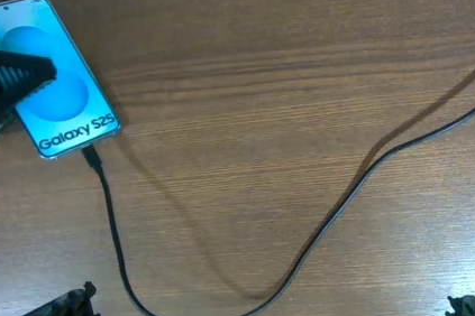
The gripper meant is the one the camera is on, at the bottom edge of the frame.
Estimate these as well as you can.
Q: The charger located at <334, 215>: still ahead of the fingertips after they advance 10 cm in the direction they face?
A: yes
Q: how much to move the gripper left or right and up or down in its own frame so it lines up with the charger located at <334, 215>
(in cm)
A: right: 5.4 cm, then down: 8.7 cm
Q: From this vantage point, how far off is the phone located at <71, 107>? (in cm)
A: ~31.7 cm
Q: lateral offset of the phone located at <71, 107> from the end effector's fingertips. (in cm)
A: left: 17.5 cm
